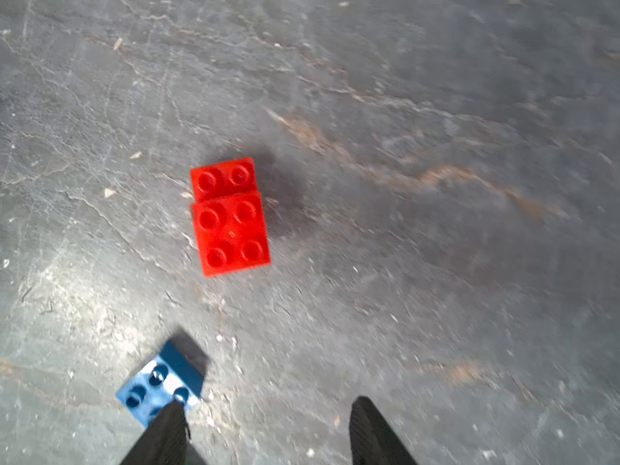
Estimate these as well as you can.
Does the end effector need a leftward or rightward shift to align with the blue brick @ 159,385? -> Left
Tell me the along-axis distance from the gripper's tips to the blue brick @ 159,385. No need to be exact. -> Around 0.06 m
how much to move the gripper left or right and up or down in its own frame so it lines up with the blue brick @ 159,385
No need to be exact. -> 0.06 m to the left, then 0.05 m down
